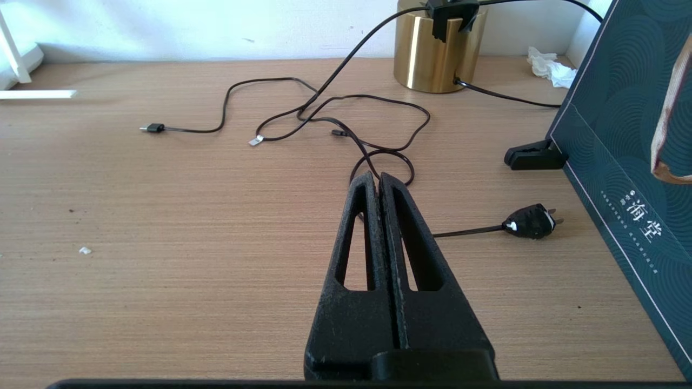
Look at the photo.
1. Judge whether the spot at (180, 53) lies more than 49 inches away from the camera.
No
2. Judge whether the spot at (606, 330) lies more than 20 inches away from the camera.
No
3. Judge whether the black plug seen at (530, 221) lies more than 8 inches away from the camera.
Yes
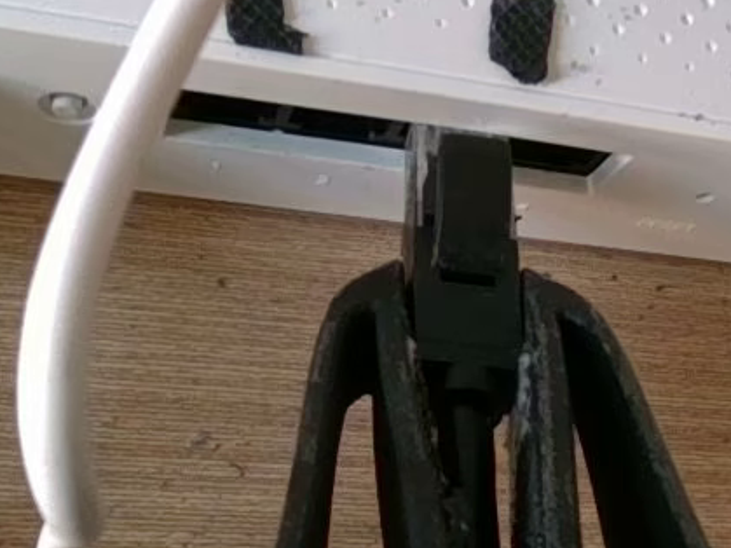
4. Judge whether the spot at (53, 18) lies more than 2 inches away from the camera.
Yes
5. Judge whether the spot at (164, 503) lies more than 10 inches away from the camera.
No
6. Judge whether the spot at (285, 325) lies more than 3 inches away from the camera.
Yes
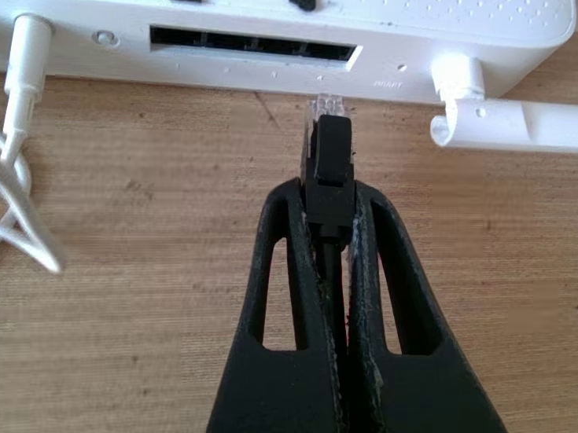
7. Judge whether the spot at (565, 245) lies more than 9.6 inches away from the camera.
No
8. Judge whether the spot at (499, 290) lies more than 4 inches away from the camera.
Yes
9. Judge whether the spot at (487, 96) lies more than 5 inches away from the camera.
Yes
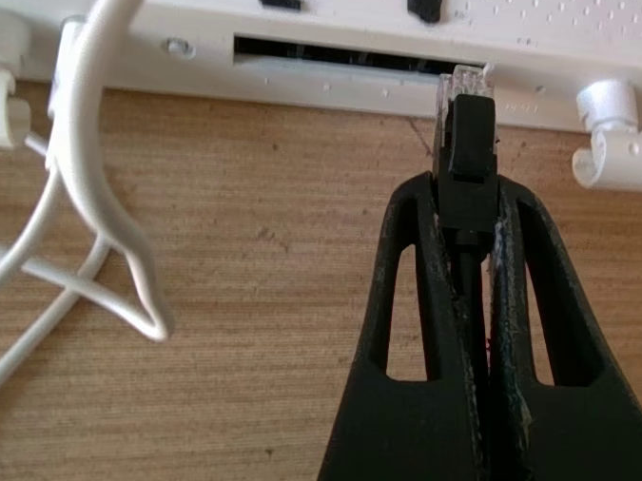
10. Judge whether the spot at (583, 121) lies more than 4 inches away from the camera.
Yes
11. Judge whether the spot at (181, 87) lies more than 11 inches away from the camera.
No
12. Judge whether the spot at (602, 172) lies more than 3 inches away from the camera.
Yes
